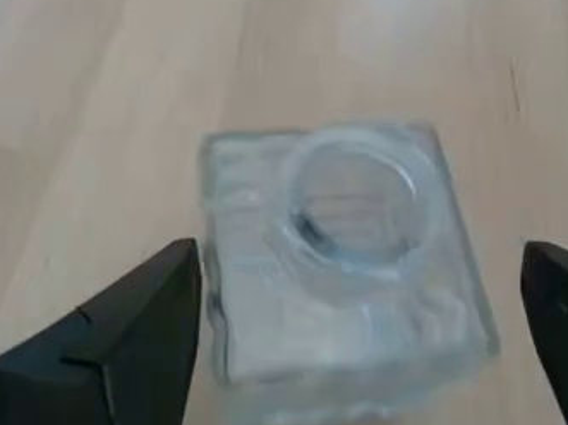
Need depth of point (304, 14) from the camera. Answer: ~22.3 cm.
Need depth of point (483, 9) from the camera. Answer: ~23.6 cm.
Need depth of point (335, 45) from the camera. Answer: ~21.8 cm.
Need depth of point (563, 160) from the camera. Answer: ~20.3 cm.
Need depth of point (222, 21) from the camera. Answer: ~21.7 cm.
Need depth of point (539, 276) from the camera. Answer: ~9.8 cm.
